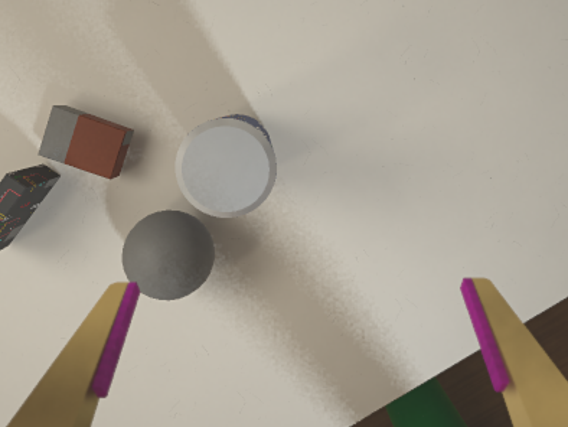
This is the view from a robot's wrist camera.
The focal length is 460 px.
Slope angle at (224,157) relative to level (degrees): 0 degrees
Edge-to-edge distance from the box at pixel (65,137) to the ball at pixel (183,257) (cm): 3.7 centimeters
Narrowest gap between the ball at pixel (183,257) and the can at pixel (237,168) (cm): 3.3 centimeters
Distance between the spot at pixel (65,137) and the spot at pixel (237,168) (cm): 17.1 centimeters
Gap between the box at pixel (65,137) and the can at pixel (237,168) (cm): 5.5 centimeters
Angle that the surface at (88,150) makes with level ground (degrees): 0 degrees
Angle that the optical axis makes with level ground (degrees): 77 degrees
